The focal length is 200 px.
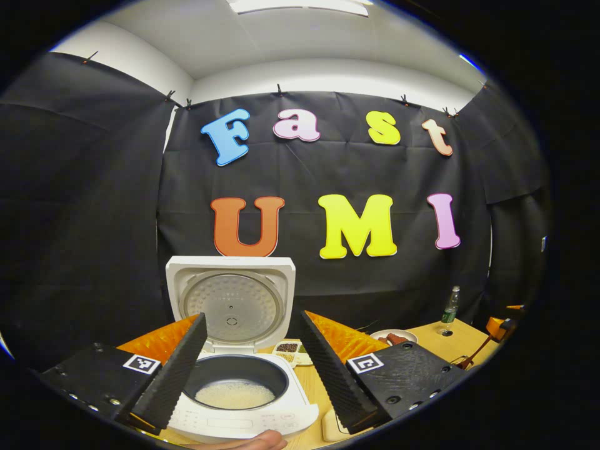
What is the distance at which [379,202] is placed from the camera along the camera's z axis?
82.9 cm

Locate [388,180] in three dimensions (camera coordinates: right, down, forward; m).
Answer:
(0.417, -0.229, 0.839)

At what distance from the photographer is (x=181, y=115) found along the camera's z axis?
810 millimetres

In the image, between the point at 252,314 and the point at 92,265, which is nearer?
the point at 252,314

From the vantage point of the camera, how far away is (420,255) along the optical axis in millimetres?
772

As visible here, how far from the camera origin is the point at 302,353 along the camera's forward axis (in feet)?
1.758

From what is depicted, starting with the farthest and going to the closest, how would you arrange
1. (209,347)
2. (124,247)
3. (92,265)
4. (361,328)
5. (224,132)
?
1. (224,132)
2. (361,328)
3. (124,247)
4. (92,265)
5. (209,347)

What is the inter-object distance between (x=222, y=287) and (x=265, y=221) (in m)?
0.512

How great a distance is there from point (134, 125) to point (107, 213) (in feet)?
1.566

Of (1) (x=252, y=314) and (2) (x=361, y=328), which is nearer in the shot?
(1) (x=252, y=314)

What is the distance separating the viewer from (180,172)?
2.539 ft

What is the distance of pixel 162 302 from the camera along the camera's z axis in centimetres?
66.3

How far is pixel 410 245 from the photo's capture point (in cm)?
78.6

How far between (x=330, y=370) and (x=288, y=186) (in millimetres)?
802

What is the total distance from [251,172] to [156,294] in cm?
74.8

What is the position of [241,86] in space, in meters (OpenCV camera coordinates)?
(-0.306, -0.999, 0.926)

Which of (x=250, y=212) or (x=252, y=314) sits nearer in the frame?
(x=252, y=314)

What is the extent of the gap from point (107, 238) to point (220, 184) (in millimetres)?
550

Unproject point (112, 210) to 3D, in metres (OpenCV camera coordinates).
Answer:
(-0.693, -0.069, 0.499)

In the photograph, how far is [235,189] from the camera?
806 mm

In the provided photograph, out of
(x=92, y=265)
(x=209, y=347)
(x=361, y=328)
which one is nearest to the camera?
(x=209, y=347)

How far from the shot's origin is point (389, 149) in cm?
84.6

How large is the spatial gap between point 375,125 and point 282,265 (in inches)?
37.29
